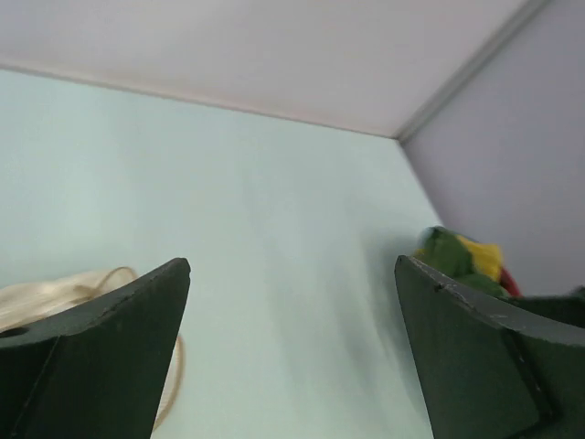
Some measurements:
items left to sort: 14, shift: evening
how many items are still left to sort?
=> 14 items
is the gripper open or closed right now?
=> open
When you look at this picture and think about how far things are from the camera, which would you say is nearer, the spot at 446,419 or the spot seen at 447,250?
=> the spot at 446,419
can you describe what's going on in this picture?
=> it's a view from a gripper looking over a pale, mostly bare surface with light walls behind it. there's something beige with a thin loop or strap on the left, and a blurry green, yellow and red bundle on the right, both partly hidden by the gripper.
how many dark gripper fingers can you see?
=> two
